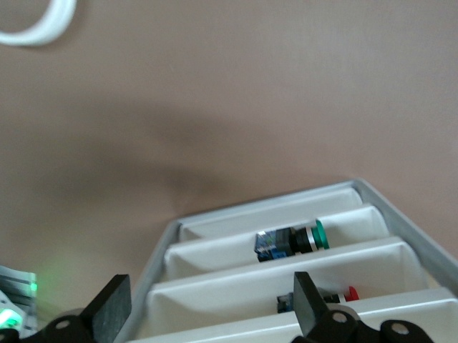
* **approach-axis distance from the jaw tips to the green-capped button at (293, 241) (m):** 0.14
